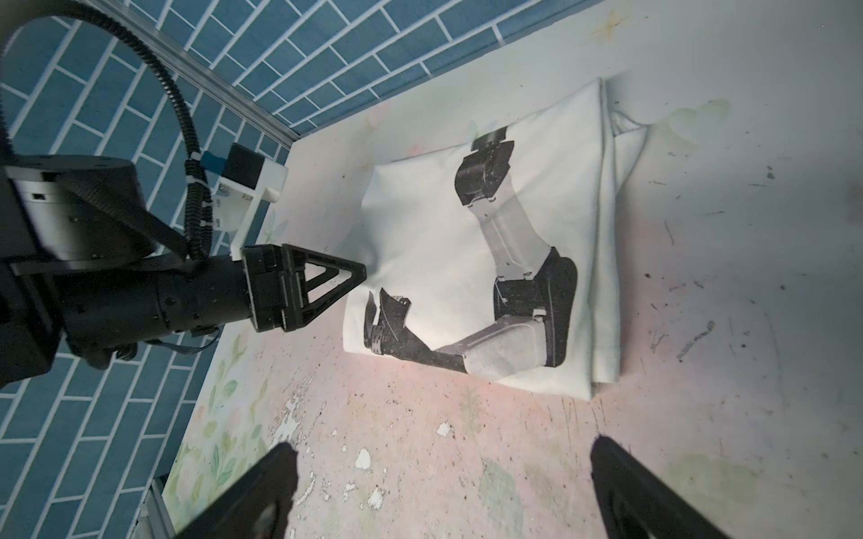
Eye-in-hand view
**Question:** How far ahead along the tool axis is the t-shirt @ <421, 223> from the TCP?
**Answer:** approximately 10.2 inches

**Question:** With a tolerance of 1.2 inches, is the gripper pointed at the t-shirt @ <421, 223>? Return a boolean.
**Answer:** true

